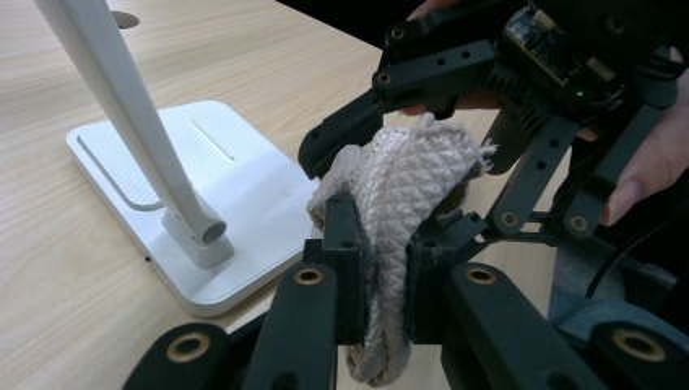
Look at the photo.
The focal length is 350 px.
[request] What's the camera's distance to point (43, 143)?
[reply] approximately 25.1 cm
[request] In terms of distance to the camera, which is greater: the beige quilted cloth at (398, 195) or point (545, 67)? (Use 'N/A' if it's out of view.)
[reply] point (545, 67)
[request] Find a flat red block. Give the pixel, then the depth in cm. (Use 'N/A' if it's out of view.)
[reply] N/A
